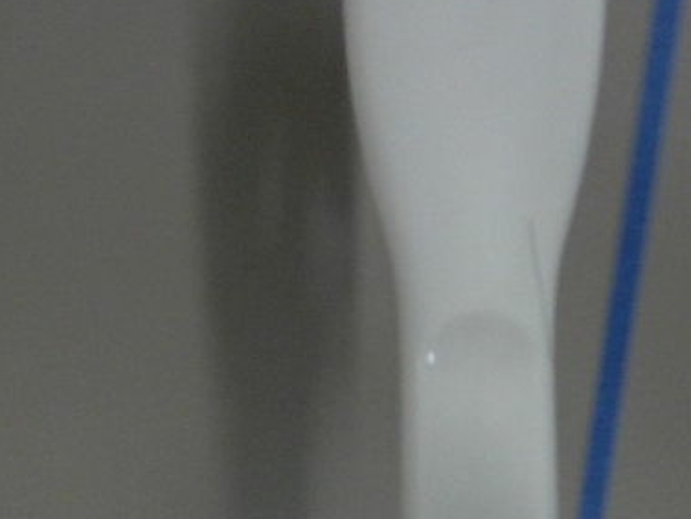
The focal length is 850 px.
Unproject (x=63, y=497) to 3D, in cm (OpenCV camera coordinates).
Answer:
(-10.1, 8.5, 31.8)

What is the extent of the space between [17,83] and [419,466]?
21.6 centimetres

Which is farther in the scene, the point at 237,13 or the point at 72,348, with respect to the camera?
the point at 72,348

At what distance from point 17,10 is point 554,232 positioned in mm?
220

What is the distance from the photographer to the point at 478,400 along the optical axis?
122 mm

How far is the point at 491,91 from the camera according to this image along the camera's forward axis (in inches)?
4.53

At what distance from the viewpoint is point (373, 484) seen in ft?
1.035

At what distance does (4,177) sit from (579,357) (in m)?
0.209

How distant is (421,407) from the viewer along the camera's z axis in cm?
12.4

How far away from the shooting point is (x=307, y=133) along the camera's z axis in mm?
286

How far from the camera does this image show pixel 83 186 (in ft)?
0.956

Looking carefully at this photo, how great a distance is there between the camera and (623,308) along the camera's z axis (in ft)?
0.990

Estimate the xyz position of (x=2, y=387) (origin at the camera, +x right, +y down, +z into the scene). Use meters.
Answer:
(-0.119, 0.044, 0.308)

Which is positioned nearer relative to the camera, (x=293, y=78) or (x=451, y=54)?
(x=451, y=54)

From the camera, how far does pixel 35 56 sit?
281mm

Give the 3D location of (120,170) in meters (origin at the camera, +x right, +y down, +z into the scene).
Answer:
(-0.076, -0.030, 0.290)

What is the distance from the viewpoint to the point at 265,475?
1.034 feet

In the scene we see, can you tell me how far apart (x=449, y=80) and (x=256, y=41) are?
0.578ft

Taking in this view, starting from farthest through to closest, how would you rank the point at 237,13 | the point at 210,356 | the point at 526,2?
the point at 210,356 > the point at 237,13 > the point at 526,2

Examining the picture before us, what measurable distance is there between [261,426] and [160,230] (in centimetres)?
7.8

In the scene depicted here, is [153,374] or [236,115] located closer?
[236,115]

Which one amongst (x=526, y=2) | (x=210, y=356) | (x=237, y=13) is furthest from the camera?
(x=210, y=356)

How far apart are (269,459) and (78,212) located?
11.0 cm
